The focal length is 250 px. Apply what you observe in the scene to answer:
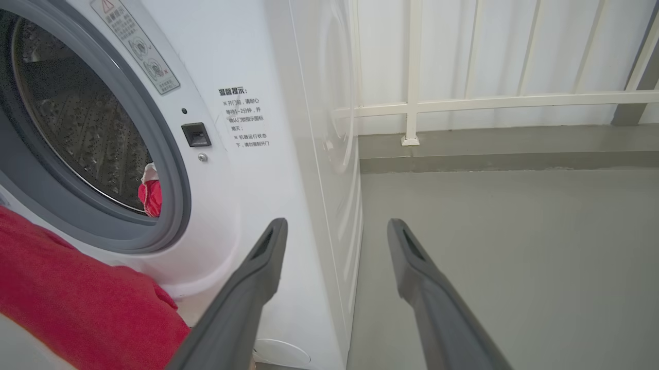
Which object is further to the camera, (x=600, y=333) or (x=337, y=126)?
(x=600, y=333)

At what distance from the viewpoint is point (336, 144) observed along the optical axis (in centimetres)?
37.5

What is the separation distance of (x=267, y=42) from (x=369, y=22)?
3.476 ft

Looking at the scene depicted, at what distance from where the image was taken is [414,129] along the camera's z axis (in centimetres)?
113.5

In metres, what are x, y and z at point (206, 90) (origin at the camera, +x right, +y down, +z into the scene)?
(-0.093, -0.088, 0.189)

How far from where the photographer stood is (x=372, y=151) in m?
1.159

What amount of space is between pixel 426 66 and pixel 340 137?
899mm

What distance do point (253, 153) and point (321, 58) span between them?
0.486ft

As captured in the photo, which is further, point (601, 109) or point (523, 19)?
point (601, 109)

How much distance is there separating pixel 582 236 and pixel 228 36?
955mm

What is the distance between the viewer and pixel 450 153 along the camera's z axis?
1.025m

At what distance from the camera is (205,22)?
163mm

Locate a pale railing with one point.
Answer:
[412, 103]

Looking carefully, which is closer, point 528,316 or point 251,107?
point 251,107

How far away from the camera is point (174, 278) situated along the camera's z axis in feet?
1.284

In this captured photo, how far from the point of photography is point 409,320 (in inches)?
21.90

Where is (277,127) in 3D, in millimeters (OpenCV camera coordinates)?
(-40, -62, 197)

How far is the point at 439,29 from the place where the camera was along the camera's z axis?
3.187 ft
